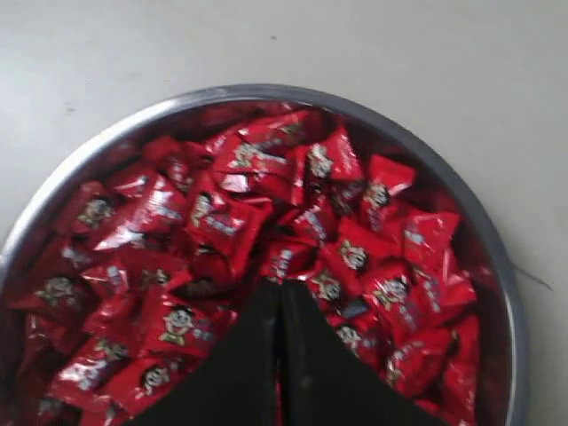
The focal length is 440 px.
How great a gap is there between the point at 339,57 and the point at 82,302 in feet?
0.605

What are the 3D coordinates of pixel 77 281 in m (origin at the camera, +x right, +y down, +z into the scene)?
(-0.096, 0.041, 0.206)

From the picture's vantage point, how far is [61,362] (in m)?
0.203

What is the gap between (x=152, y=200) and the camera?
0.712ft

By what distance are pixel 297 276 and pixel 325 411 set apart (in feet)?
0.461

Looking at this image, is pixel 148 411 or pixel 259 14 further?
pixel 259 14

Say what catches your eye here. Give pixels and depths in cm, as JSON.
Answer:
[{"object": "bowl", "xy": [479, 223], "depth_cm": 18.7}, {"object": "candies", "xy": [214, 223], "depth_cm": 19.9}]

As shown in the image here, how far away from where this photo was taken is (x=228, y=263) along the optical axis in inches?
8.17

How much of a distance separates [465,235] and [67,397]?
187mm

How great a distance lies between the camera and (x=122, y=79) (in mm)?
256

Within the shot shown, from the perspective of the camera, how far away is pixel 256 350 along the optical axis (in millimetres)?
81

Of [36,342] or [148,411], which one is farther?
[36,342]

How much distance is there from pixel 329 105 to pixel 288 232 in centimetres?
6.4

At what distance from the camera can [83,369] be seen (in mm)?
193

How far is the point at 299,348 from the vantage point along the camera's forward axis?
8.2cm

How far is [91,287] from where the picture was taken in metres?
0.209

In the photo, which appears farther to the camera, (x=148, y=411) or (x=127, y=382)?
(x=127, y=382)

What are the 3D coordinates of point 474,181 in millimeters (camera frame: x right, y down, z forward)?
(100, -7, 229)
